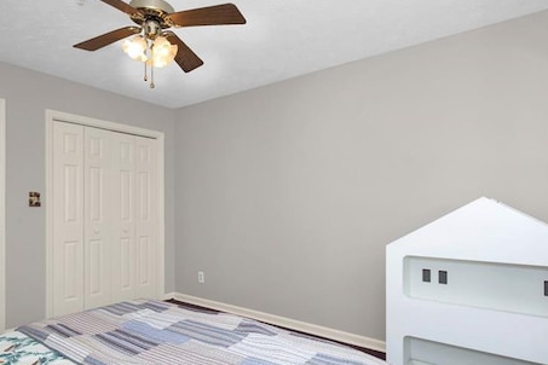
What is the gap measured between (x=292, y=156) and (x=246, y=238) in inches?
41.2

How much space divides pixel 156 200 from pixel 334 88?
8.44ft

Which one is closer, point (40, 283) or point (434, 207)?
point (434, 207)

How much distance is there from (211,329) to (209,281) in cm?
226

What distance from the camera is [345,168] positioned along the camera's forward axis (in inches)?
125

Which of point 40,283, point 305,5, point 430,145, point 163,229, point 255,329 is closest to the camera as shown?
point 255,329

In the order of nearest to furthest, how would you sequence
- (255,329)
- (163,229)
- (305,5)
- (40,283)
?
(255,329), (305,5), (40,283), (163,229)

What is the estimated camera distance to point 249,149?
383 centimetres

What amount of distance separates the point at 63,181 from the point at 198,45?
2024 millimetres

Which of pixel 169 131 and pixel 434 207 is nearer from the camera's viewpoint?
pixel 434 207

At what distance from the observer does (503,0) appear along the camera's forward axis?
2299mm

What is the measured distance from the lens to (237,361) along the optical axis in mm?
1526

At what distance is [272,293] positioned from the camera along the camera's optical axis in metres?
3.56

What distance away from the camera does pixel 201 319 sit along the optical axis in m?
2.07

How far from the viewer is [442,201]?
2.68 meters

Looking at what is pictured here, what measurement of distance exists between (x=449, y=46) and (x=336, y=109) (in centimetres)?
97

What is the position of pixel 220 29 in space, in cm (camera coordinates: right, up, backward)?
(-39, 110, -259)

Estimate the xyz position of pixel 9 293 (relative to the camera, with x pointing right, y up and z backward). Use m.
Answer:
(-2.42, -1.01, -3.06)

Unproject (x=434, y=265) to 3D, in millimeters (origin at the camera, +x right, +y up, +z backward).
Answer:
(1083, -565, -2362)

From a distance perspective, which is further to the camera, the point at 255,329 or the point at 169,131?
the point at 169,131

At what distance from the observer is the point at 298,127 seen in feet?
11.4

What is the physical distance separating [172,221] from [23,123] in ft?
6.39

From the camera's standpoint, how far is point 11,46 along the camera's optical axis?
2.85 meters
